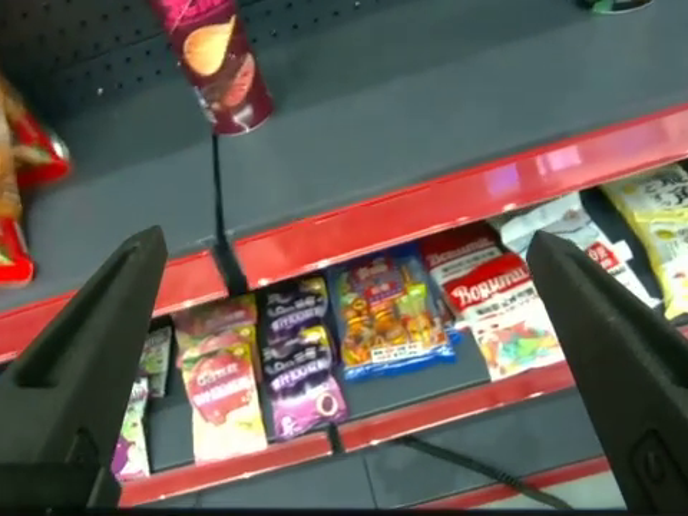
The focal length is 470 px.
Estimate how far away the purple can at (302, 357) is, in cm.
74.4
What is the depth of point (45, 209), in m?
0.44
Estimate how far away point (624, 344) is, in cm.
8.6
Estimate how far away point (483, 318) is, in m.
0.67
